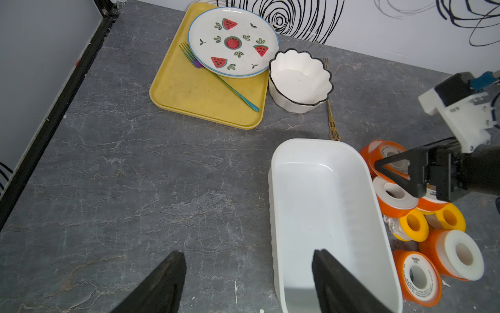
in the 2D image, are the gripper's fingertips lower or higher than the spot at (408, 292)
higher
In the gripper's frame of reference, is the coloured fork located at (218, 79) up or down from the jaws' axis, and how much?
up 0.059 meters
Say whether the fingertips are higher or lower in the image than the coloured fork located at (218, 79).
lower
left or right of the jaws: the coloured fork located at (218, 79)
left
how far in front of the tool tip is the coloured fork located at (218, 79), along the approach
0.347 meters
